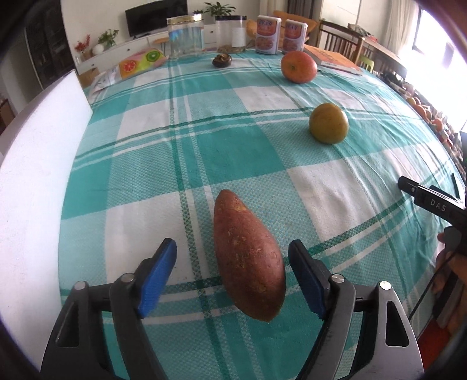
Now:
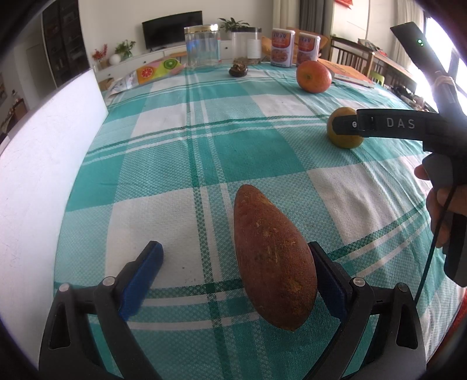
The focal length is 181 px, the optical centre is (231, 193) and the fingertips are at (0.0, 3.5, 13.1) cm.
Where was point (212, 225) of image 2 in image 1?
[198, 226]
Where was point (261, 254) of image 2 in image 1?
[231, 260]
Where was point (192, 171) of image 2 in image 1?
[177, 174]
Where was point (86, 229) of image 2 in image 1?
[84, 236]
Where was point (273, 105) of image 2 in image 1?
[257, 98]
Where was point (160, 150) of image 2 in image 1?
[146, 153]
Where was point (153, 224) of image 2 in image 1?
[145, 228]
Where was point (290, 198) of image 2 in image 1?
[270, 198]
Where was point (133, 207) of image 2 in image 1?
[125, 212]
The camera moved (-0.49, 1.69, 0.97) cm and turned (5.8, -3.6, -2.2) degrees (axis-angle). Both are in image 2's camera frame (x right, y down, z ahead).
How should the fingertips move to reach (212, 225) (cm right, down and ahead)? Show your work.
Match in image 1: (198, 226)
Lens distortion: small
Without the rotation = (198, 226) rotated by (-5.8, 3.6, 2.2) degrees = (207, 244)
Parallax in y = 244 - 225 = 19 px
Pixels from centre = 244 - 193 = 51 px
Depth = (focal length · move down - pixels from centre · move ahead) / parallax = (181 · 1.69 - 51 · 0.97) / 19 = (305.89 - 49.47) / 19 = 256.42 / 19 = 13.5 cm
Right of the camera = (x - centre x) · depth / focal length = (212 - 231) · 13.5 / 181 = -1.4 cm
Down from the camera = (y - centre y) · depth / focal length = (225 - 193) · 13.5 / 181 = 2.4 cm
From the fingertips = (right, down, depth) - fingertips = (-1.4, 2.4, 13.5) - (0.0, 3.5, 13.1) = (-1.4, -1.1, 0.4) cm
Would the fingertips close on that exact spot? maybe
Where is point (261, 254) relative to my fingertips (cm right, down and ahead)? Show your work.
Match in image 1: (231, 260)
Lens distortion: too large to triangulate
Depth ≈ 7.9 cm
Right of the camera ≈ 1.4 cm
Down from the camera ≈ 2.8 cm
From the fingertips = (right, down, depth) - fingertips = (1.4, 2.8, 7.9) - (0.0, 3.5, 13.1) = (1.4, -0.7, -5.2) cm
Would the fingertips close on that exact spot? no
